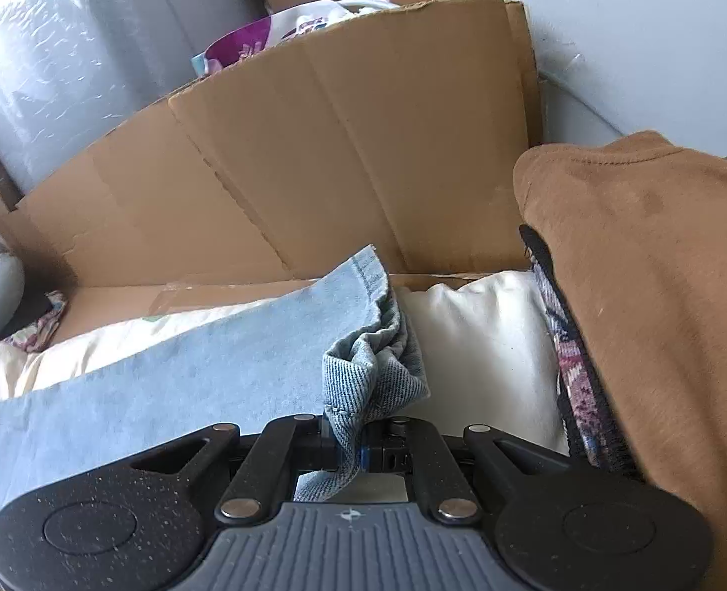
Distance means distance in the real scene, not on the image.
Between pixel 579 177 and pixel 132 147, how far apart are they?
0.382 m

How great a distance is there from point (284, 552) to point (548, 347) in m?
0.224

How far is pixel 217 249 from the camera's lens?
1.241 ft

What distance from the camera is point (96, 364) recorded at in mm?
355

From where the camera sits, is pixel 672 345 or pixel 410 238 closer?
pixel 672 345

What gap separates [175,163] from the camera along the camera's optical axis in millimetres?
303

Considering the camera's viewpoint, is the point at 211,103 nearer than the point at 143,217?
Yes

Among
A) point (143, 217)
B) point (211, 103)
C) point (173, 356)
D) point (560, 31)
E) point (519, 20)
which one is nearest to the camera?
point (519, 20)

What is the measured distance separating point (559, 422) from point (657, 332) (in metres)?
0.120

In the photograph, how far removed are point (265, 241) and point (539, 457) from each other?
0.321m

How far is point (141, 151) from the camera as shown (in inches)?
11.97

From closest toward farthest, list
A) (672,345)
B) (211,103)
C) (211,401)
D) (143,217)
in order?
1. (672,345)
2. (211,103)
3. (211,401)
4. (143,217)

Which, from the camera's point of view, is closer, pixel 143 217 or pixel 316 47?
pixel 316 47

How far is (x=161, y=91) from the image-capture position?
32.4cm

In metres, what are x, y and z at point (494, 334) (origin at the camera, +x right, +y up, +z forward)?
(0.091, -0.027, 0.244)

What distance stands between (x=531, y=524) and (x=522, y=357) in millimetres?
190

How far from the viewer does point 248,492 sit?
2.30 inches

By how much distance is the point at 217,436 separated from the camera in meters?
0.080

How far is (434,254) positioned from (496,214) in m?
0.066

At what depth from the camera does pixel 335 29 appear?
0.167 metres

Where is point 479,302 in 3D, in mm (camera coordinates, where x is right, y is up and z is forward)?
(85, -5, 263)

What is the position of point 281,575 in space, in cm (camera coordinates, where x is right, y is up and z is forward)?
(-1.1, -3.9, 3.9)

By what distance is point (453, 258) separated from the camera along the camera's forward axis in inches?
11.86
